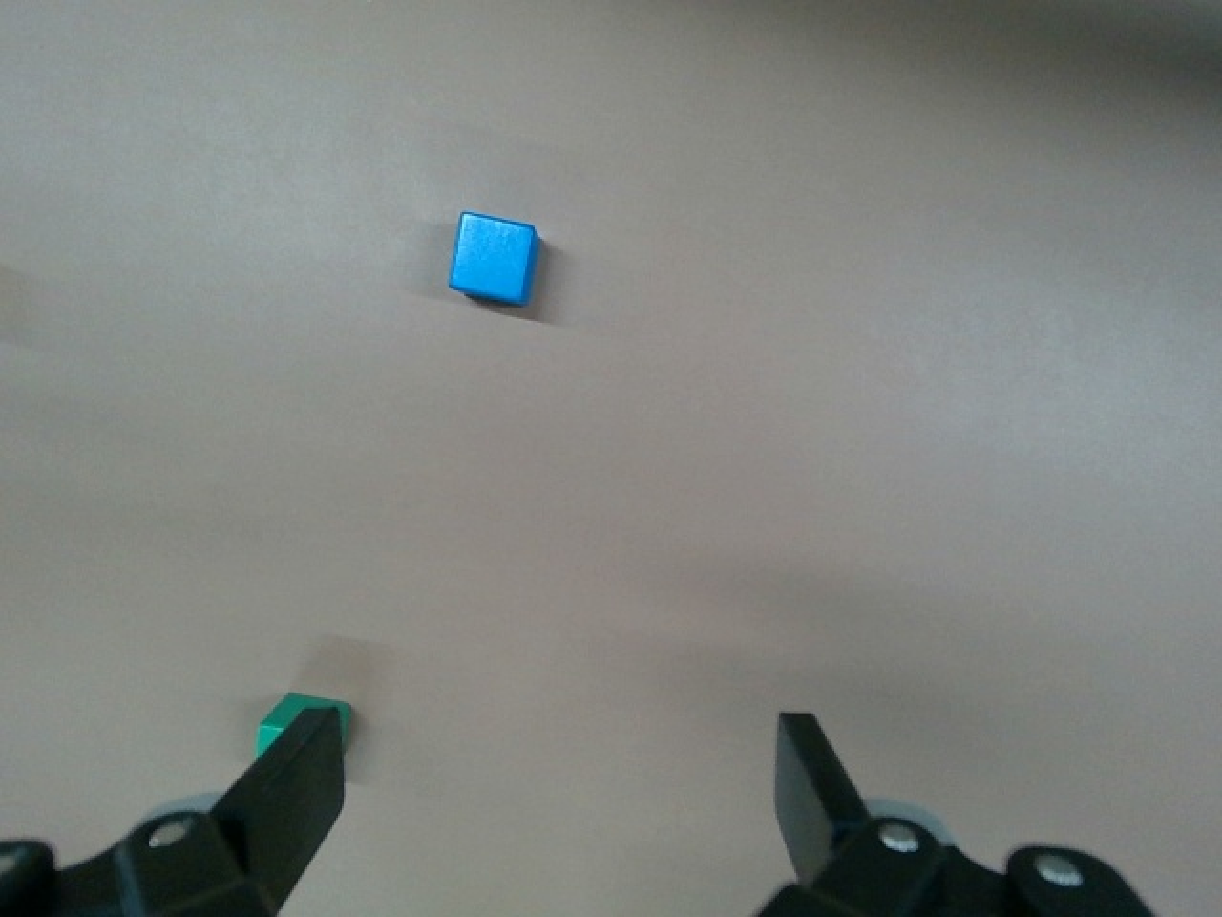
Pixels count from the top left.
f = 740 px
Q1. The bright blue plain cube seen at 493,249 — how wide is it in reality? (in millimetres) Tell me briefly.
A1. The real width of the bright blue plain cube seen at 493,249 is roughly 52 millimetres.

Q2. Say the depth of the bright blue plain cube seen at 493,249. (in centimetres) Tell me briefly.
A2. The camera is separated from the bright blue plain cube seen at 493,249 by 48.5 centimetres.

